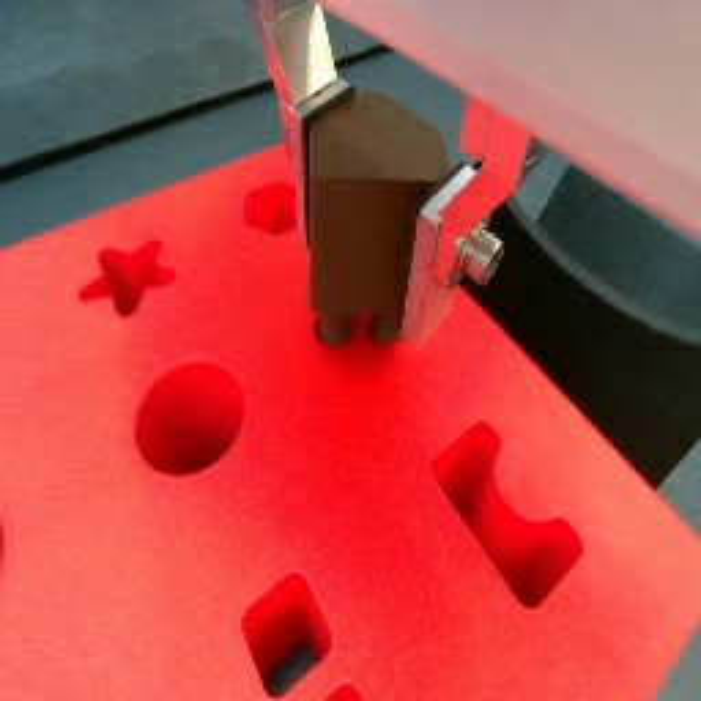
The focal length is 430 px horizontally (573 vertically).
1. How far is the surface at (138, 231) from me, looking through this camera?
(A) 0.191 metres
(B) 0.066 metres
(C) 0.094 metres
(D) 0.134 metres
(A)
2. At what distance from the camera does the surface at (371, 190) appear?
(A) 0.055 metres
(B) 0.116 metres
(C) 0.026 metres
(B)
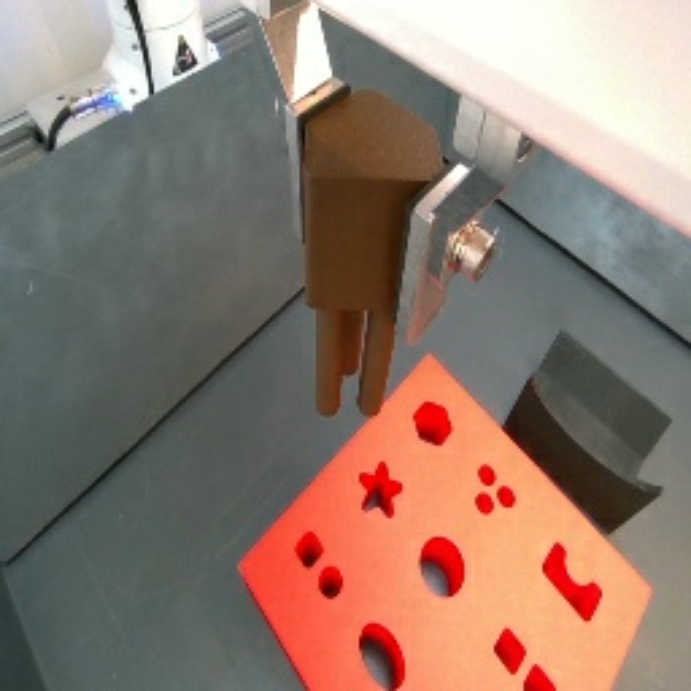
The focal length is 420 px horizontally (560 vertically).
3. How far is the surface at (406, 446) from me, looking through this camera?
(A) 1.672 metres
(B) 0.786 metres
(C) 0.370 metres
(C)
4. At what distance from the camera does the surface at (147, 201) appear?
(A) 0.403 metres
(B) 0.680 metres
(A)
